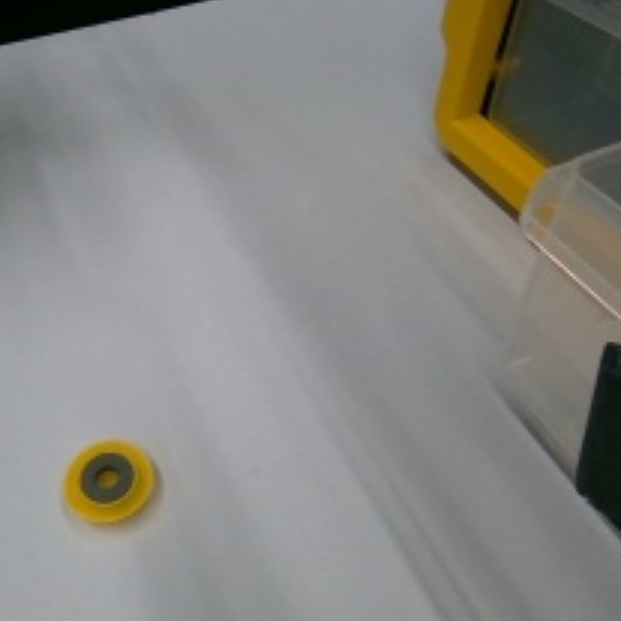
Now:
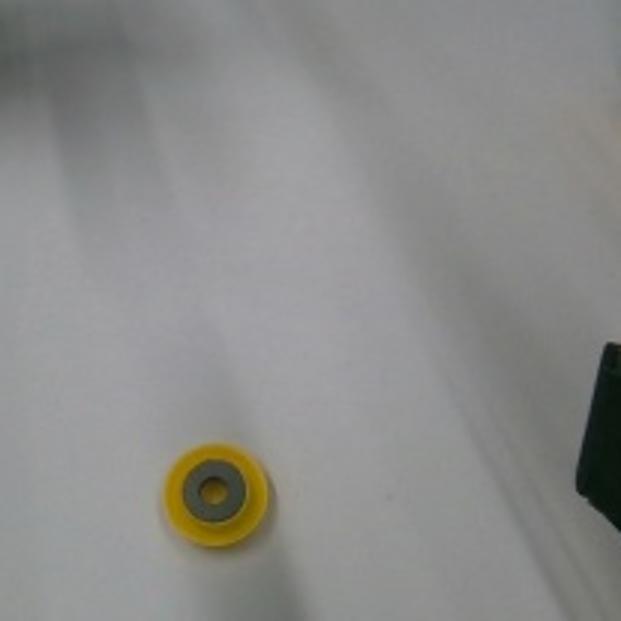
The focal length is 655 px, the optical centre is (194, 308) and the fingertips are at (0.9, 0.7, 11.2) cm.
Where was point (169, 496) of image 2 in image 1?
[69, 484]
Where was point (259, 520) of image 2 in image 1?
[146, 498]
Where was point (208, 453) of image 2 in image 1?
[101, 448]
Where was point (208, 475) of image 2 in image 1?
[102, 465]
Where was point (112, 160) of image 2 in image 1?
[16, 223]
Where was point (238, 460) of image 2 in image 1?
[127, 452]
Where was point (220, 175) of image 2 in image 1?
[110, 231]
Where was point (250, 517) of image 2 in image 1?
[138, 495]
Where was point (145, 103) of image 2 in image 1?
[45, 178]
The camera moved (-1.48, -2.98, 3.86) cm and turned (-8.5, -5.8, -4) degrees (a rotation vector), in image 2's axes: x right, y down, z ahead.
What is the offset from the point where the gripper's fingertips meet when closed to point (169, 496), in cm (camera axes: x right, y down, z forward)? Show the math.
In image 1: (69, 484)
Lens distortion: small
Without the rotation = (69, 484) rotated by (8.5, 5.8, 4) degrees = (131, 375)
Parallax in y = 375 - 496 = -121 px
Pixels from centre = 375 - 308 = 67 px
Depth = (focal length * move down - pixels from centre * move ahead) / parallax = (655 * (-2.98) - 67 * 3.86) / (-121) = (-1951.9 - 258.62) / (-121) = -2210.52 / (-121) = 18.3 cm
Right of the camera = (x - centre x) * depth / focal length = (169 - 194) * 18.3 / 655 = -0.7 cm
Down from the camera = (y - centre y) * depth / focal length = (496 - 308) * 18.3 / 655 = 5.3 cm
From the fingertips = (right, down, depth) - fingertips = (-0.7, 5.3, 18.3) - (0.9, 0.7, 11.2) = (-1.6, 4.6, 7.1) cm
If I closed now, would that point be between the fingertips? no
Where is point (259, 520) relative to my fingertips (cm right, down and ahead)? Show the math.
In image 1: (146, 498)
Lens distortion: small
Without the rotation = (146, 498) rotated by (8.5, 5.8, 4) degrees = (204, 394)
Parallax in y = 394 - 520 = -126 px
Pixels from centre = 394 - 308 = 86 px
Depth = (focal length * move down - pixels from centre * move ahead) / parallax = (655 * (-2.98) - 86 * 3.86) / (-126) = (-1951.9 - 331.96) / (-126) = -2283.86 / (-126) = 18.1 cm
Right of the camera = (x - centre x) * depth / focal length = (259 - 194) * 18.1 / 655 = 1.8 cm
Down from the camera = (y - centre y) * depth / focal length = (520 - 308) * 18.1 / 655 = 5.9 cm
From the fingertips = (right, down, depth) - fingertips = (1.8, 5.9, 18.1) - (0.9, 0.7, 11.2) = (0.9, 5.2, 6.9) cm
If I closed now, would that point be between the fingertips? no
